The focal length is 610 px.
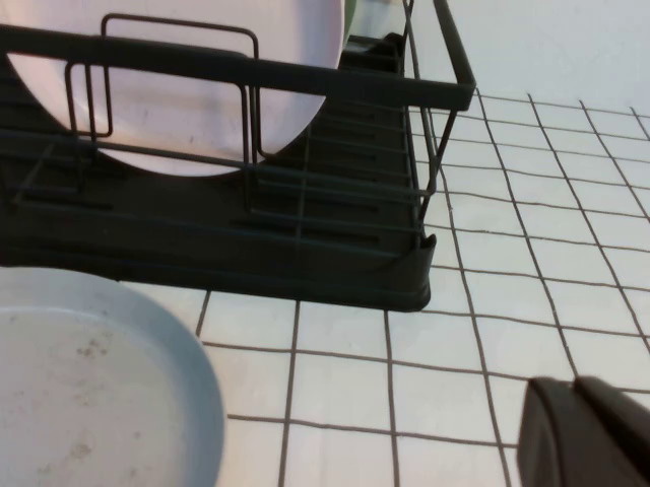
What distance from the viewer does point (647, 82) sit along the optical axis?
0.518m

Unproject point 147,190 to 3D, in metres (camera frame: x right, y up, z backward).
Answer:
(-0.093, 0.033, -0.340)

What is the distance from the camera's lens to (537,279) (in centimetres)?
34.5

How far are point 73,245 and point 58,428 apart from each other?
97 millimetres

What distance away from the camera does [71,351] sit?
0.881 ft

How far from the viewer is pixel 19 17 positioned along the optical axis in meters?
0.336

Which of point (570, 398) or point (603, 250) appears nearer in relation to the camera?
point (570, 398)

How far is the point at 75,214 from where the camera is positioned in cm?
31.7

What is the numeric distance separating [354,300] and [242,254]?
0.203ft

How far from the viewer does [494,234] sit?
1.213 ft

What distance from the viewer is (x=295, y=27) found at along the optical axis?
1.151ft

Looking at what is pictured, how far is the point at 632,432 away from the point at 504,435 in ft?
0.609

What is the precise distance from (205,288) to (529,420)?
21.7cm

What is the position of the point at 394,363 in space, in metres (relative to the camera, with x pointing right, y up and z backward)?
(0.036, -0.053, -0.284)

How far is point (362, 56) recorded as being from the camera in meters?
0.486

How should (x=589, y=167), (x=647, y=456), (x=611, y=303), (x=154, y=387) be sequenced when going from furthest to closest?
(x=589, y=167) > (x=611, y=303) > (x=154, y=387) > (x=647, y=456)

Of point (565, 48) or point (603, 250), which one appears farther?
point (565, 48)

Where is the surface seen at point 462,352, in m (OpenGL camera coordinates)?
(0.070, -0.049, -0.295)

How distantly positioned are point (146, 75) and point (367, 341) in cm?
20.6

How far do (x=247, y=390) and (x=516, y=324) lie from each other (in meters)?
0.144

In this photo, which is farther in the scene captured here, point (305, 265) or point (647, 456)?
point (305, 265)

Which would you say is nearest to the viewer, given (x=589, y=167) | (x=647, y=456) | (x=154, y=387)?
(x=647, y=456)

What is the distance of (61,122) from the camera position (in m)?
0.351
